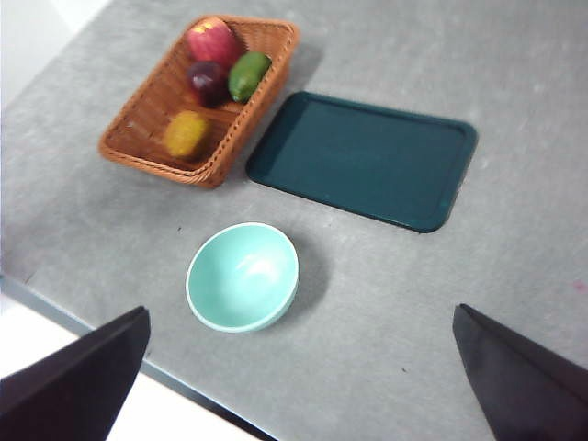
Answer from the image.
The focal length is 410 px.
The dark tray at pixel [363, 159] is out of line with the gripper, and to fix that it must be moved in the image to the left.
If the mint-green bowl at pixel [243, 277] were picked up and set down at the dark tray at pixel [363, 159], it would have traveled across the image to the right.
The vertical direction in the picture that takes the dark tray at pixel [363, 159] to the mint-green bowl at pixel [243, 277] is down.
